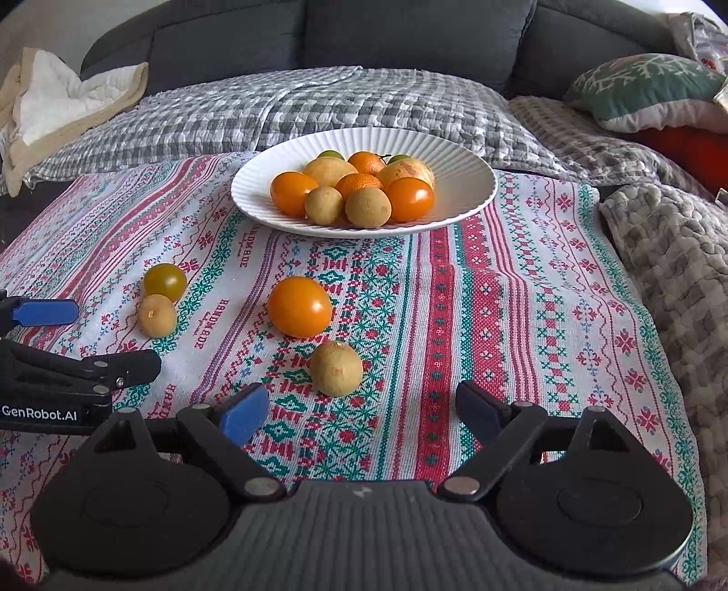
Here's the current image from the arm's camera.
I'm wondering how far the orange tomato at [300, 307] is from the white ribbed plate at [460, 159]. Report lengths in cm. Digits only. 21.2
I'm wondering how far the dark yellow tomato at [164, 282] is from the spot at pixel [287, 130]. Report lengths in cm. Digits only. 26.9
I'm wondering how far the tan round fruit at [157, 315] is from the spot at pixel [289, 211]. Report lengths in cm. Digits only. 11.3
